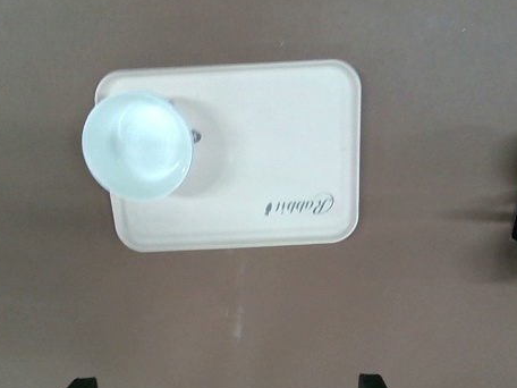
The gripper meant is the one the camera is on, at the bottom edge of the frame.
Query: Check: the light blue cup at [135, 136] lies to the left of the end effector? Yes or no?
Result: Yes.
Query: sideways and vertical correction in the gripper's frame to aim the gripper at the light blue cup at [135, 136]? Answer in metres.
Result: left by 0.134, up by 0.126
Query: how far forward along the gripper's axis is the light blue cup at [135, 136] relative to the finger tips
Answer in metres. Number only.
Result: 0.361
